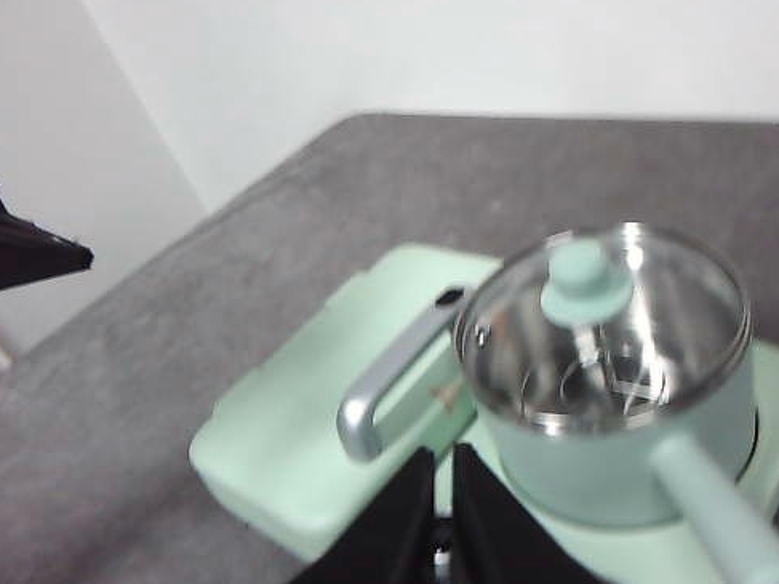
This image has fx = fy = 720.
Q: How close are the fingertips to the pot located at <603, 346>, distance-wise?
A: 30 centimetres
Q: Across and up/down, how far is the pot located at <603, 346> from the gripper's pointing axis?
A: right: 9 centimetres, down: 10 centimetres
